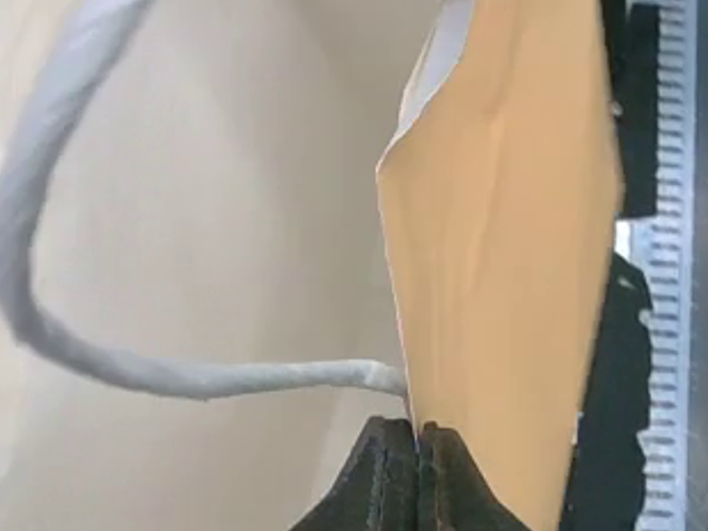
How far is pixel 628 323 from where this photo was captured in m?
0.542

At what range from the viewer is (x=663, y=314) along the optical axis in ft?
1.779

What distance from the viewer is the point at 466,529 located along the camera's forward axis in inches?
3.64

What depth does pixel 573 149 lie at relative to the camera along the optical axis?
0.837 feet

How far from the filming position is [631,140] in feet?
1.868

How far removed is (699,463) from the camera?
520mm
